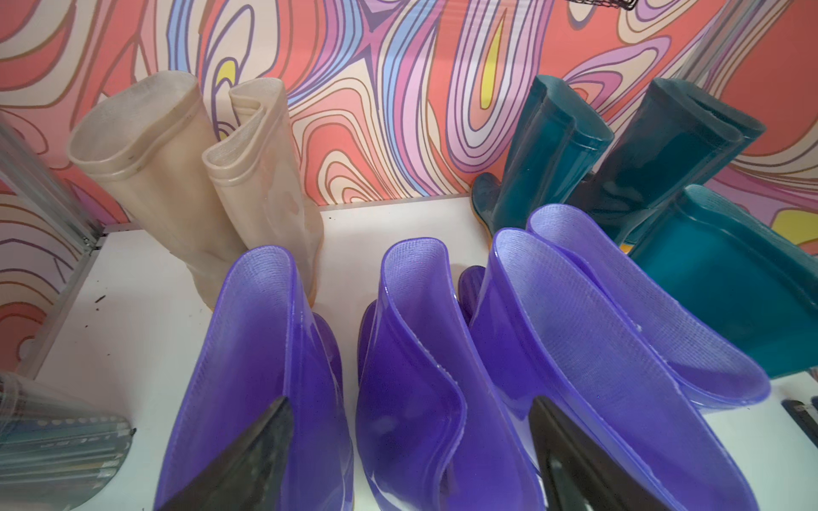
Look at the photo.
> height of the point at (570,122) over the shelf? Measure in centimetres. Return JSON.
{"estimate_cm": 26.6}
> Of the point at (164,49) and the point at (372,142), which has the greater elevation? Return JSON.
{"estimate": "point at (164,49)"}
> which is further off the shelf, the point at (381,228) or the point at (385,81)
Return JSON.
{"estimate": "point at (385,81)"}
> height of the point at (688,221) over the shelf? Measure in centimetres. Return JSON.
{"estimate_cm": 25.3}
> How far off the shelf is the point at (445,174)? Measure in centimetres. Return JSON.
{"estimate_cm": 3.3}
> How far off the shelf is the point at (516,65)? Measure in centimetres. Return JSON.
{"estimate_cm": 24.3}
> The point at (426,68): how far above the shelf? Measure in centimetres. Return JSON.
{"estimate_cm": 23.4}
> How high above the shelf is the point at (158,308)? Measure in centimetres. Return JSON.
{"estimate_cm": 0.0}
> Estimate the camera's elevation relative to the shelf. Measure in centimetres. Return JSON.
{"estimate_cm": 40.8}
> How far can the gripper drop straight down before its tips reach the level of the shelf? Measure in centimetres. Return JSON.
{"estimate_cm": 30.4}
